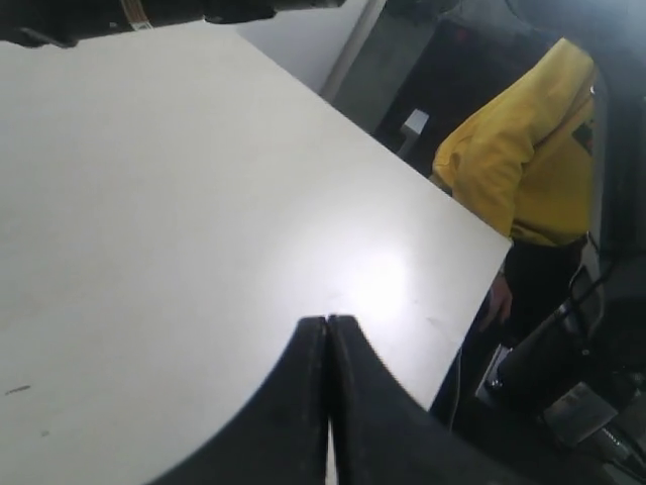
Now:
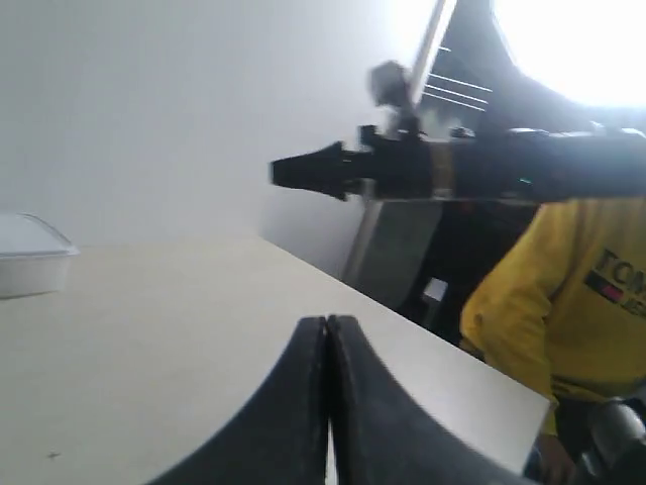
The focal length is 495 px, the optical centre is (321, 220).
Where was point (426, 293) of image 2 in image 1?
[407, 124]
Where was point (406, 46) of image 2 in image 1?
out of view
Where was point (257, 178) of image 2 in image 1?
out of view
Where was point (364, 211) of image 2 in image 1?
[356, 22]
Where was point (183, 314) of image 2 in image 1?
[149, 110]
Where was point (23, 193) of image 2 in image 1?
out of view
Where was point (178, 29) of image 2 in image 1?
out of view
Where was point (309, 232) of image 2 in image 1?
[292, 36]
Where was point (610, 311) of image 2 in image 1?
[588, 166]
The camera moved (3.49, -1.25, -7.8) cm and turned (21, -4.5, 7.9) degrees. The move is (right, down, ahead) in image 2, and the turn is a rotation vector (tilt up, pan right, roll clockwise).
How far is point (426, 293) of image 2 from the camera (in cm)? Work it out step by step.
Same point in image 1: (407, 124)
Lens distortion: small
With the camera's turn undone = (407, 124) rotated by (-21, 4.5, -7.9) degrees = (446, 293)
Disparity in x = 446 - 426 = 20 px
Pixels from centre = 446 - 321 = 125 px
Depth = (focal length * move right - pixels from centre * move ahead) / disparity = (495 * 3.49 - 125 * (-7.8)) / 20 = (1727.55 - (-975)) / 20 = 2702.55 / 20 = 135.1 cm
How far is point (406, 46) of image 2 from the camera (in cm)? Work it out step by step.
Same point in image 1: out of view, so can't triangulate
Depth by eye ~ 138.1 cm
